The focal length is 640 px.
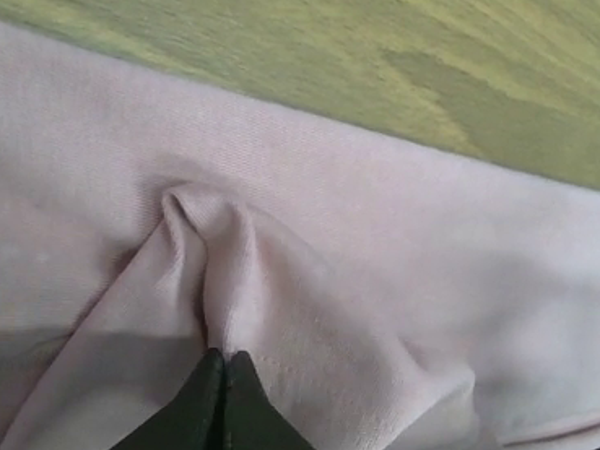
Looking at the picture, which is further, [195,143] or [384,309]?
[384,309]

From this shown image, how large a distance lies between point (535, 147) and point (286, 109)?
13.1 centimetres

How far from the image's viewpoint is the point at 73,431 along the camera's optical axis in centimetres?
13.9

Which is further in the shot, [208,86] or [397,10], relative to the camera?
[397,10]

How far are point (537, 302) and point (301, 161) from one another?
0.479ft

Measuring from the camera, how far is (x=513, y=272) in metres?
0.26

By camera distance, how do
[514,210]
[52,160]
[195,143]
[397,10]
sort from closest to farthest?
1. [52,160]
2. [195,143]
3. [397,10]
4. [514,210]

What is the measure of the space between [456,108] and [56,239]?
14.4cm

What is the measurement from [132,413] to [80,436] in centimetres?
1.4

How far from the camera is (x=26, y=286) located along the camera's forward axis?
13.0cm

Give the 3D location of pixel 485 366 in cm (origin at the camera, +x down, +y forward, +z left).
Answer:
(5.8, 25.9, -7.5)

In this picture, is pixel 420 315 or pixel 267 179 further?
pixel 420 315

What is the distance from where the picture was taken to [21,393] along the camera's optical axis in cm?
13.4

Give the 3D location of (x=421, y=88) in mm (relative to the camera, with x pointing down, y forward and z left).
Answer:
(-43, 210, -38)

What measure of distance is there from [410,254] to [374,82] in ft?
0.19

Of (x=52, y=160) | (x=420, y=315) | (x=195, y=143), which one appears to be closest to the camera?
(x=52, y=160)

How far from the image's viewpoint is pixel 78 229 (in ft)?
0.45

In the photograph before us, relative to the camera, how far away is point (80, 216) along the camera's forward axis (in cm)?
13.7

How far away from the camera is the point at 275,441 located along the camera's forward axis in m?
0.09

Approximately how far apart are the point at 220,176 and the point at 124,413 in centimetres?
6.3

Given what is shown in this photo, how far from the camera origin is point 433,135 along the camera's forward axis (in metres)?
0.22

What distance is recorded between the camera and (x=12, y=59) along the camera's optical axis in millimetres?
125

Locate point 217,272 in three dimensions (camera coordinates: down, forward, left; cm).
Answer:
(1.2, 15.5, 2.0)
